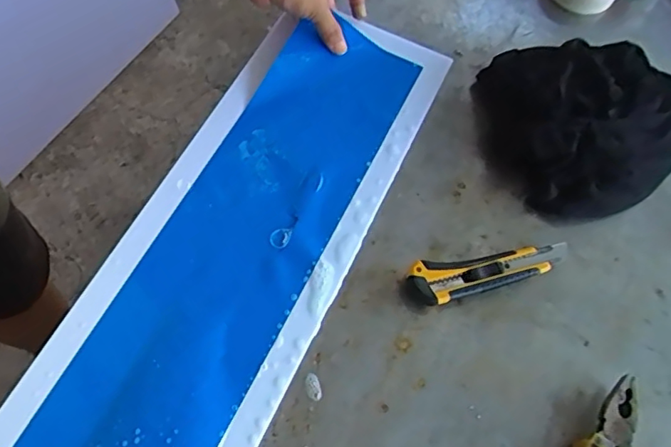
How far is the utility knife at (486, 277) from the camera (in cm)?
53.8
